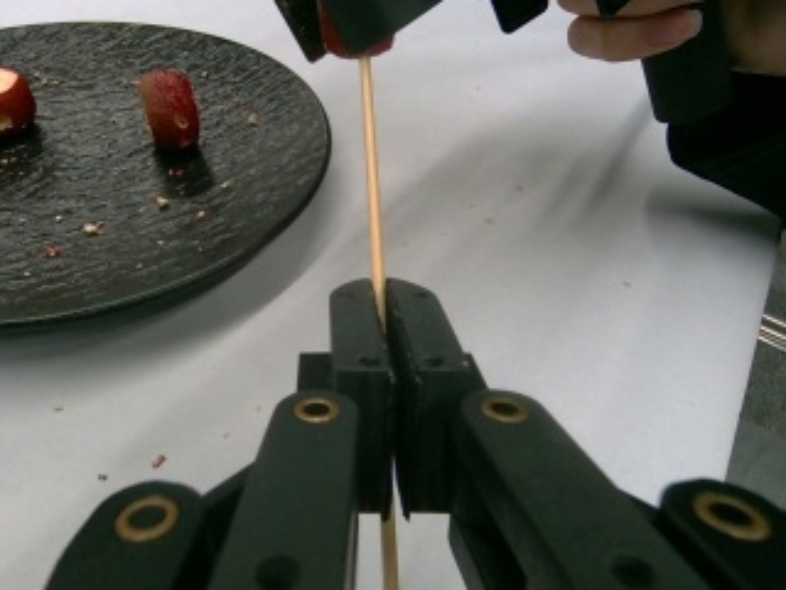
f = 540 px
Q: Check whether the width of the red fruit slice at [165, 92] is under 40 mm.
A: yes
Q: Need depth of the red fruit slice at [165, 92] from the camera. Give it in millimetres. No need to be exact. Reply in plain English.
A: Close to 207 mm.
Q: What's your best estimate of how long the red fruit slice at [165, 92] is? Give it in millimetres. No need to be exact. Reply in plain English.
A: Somewhere around 31 mm.
